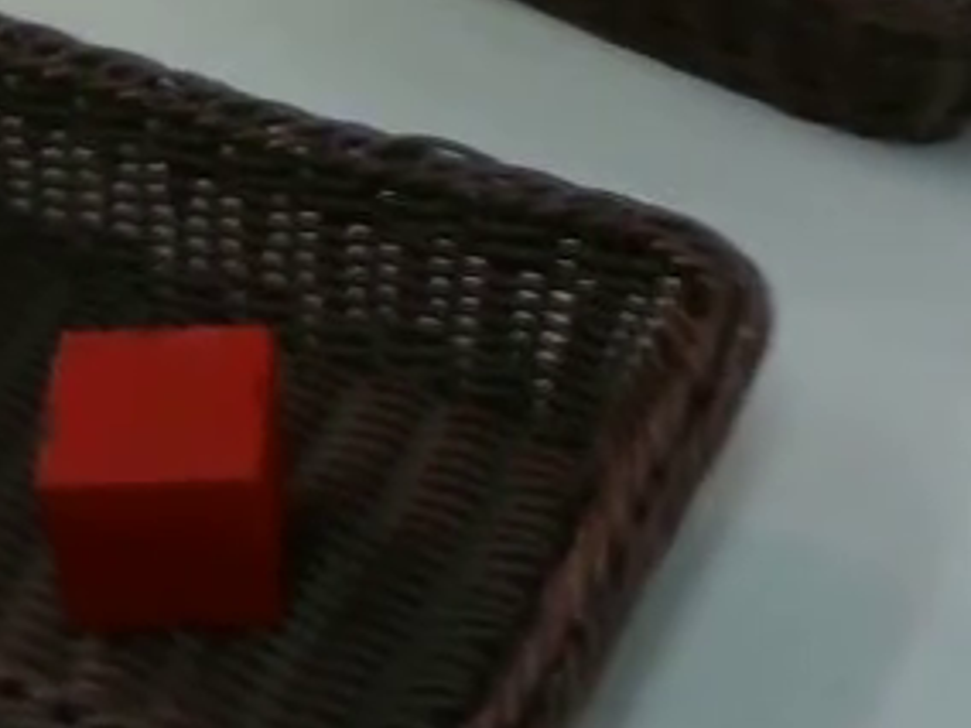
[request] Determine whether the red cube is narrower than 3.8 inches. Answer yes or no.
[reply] Yes
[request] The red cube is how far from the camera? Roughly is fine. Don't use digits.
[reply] Eighteen inches
